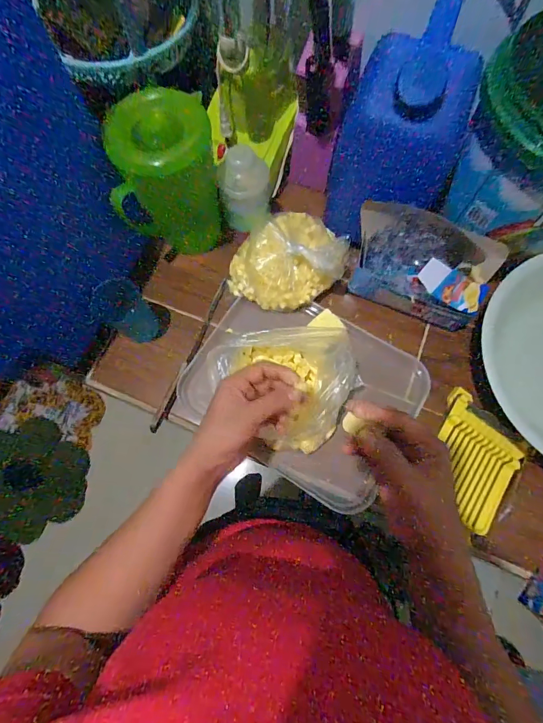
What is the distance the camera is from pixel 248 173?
464mm

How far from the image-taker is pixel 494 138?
0.400 meters

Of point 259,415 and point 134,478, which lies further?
point 134,478

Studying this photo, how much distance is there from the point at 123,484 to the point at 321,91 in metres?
0.757

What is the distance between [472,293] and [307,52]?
39.6cm

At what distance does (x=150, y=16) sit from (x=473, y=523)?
744 millimetres

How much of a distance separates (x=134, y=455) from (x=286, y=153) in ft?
2.065

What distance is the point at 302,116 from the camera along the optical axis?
51.8 centimetres

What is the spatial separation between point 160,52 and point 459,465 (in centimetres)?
67.5

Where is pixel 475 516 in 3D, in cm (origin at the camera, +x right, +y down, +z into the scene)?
(25.4, 19.4, 43.2)

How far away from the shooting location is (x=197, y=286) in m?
0.622

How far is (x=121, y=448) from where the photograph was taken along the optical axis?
0.695 metres

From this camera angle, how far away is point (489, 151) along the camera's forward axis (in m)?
0.408

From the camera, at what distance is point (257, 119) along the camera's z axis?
1.714 feet

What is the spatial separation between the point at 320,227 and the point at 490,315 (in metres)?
0.271

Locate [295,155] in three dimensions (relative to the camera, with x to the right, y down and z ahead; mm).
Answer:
(39, -330, 554)

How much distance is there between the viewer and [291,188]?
581mm

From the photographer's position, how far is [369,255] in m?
0.489

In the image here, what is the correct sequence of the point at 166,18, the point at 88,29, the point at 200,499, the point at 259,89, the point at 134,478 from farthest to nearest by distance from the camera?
the point at 134,478 → the point at 259,89 → the point at 166,18 → the point at 88,29 → the point at 200,499

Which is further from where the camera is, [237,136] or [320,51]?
[237,136]

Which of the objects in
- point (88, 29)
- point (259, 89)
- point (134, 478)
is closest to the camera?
point (88, 29)

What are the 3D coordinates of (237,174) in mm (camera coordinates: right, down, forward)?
(-46, -248, 457)

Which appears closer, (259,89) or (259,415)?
(259,415)
